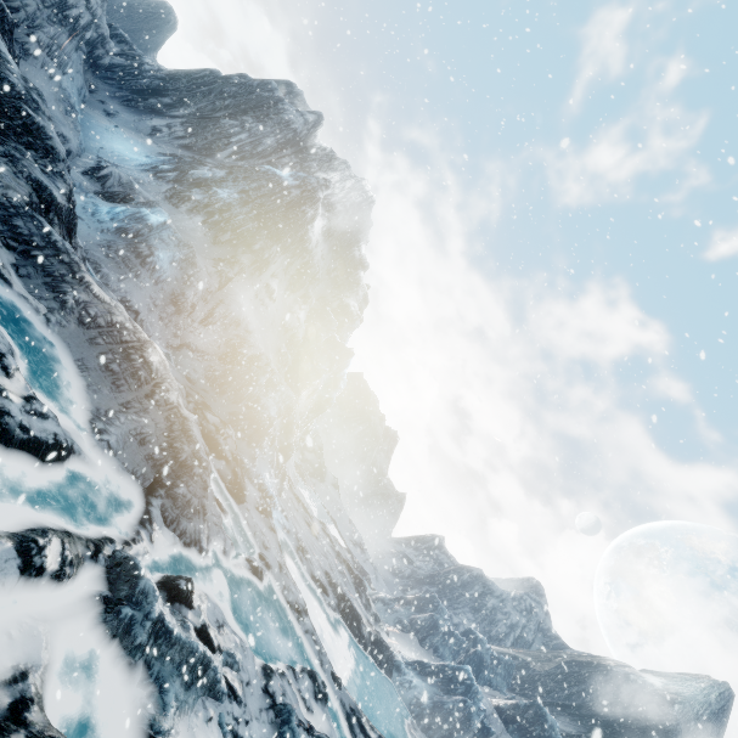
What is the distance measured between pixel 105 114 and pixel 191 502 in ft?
123

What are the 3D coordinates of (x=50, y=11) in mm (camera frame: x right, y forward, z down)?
(-19141, 23415, -21440)

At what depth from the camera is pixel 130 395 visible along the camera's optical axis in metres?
13.1

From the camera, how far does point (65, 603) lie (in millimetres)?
6734

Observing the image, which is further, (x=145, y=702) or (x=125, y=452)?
(x=125, y=452)

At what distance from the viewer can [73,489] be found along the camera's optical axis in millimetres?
8877

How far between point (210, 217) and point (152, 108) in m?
14.7

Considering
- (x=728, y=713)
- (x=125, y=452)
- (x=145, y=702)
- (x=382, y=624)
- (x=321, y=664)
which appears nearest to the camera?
(x=145, y=702)

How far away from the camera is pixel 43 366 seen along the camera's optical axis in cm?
1065

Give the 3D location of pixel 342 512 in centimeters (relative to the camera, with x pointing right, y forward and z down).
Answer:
(-531, 7552, 2800)

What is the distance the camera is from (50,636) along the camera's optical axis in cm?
609

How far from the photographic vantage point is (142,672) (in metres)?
7.31

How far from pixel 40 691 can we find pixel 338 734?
14.2 metres

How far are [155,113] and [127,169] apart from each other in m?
11.4

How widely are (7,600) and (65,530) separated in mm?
1701

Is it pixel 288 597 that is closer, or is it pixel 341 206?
pixel 288 597

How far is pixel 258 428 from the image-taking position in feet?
85.8

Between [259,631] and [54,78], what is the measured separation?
35.0 metres

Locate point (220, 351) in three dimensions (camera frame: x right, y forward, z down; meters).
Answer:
(-10.71, 27.92, -1.22)

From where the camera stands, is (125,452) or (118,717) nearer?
(118,717)

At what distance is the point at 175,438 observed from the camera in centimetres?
1335

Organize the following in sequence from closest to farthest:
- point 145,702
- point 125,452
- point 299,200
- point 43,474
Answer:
point 145,702
point 43,474
point 125,452
point 299,200

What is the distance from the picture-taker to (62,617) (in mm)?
6508
